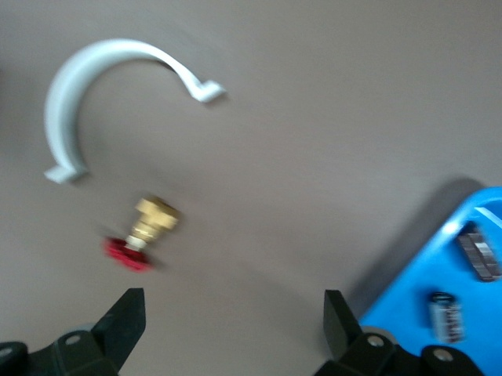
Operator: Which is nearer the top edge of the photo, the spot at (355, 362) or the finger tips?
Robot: The finger tips are closer to the top edge than the spot at (355, 362).
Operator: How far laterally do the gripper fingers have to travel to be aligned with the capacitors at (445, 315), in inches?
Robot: 8.5 in to the right or so.
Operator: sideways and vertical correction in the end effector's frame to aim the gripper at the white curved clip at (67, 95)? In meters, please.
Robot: Shift 0.180 m to the left and 0.147 m up.
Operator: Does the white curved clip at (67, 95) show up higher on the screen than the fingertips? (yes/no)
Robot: Yes.
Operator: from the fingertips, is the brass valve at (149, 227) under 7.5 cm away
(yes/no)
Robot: No
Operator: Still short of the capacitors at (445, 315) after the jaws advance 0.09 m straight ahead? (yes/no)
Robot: Yes
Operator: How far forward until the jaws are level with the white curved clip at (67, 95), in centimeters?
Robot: Looks like 15.7 cm.
